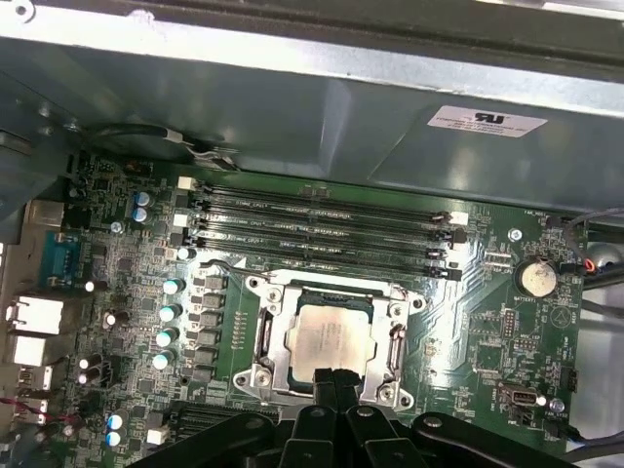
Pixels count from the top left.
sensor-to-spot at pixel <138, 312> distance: 9 in.
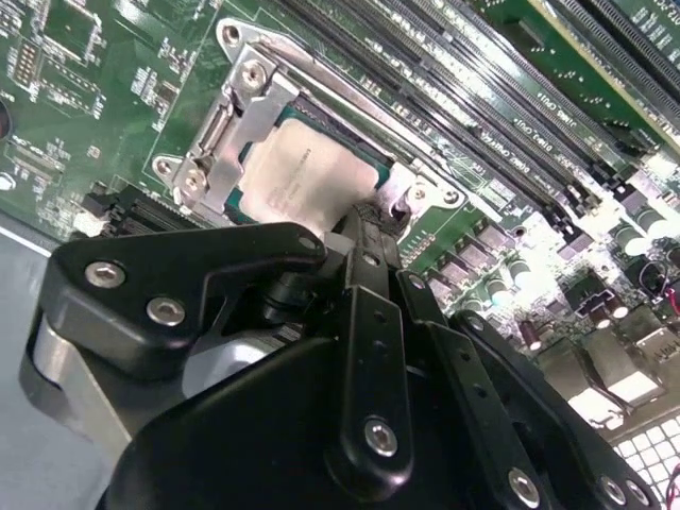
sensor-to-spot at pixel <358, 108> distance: 6 in.
